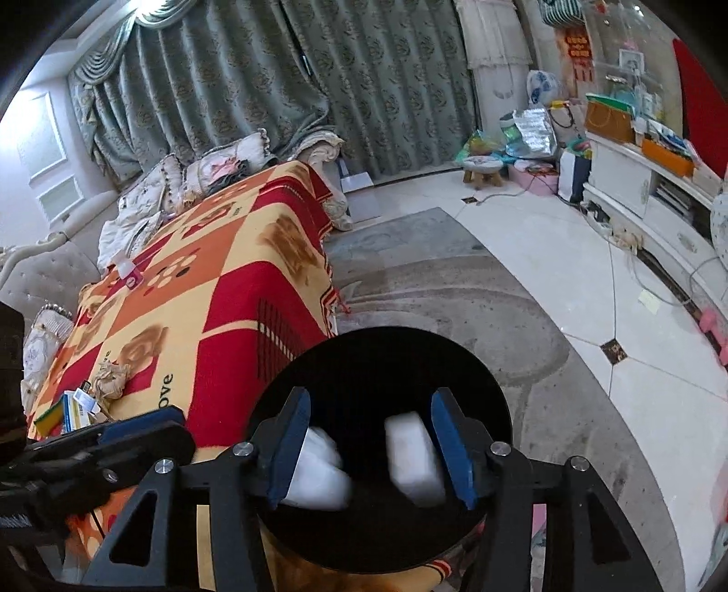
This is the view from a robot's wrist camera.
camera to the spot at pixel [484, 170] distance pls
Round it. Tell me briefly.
About 137 centimetres from the camera.
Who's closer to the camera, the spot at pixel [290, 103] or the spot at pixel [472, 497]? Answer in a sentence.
It's the spot at pixel [472, 497].
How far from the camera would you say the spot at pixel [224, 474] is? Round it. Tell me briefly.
Around 6 centimetres.
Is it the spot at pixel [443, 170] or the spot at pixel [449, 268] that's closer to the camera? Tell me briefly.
Going with the spot at pixel [449, 268].
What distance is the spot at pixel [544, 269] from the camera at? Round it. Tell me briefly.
89 centimetres, roughly.
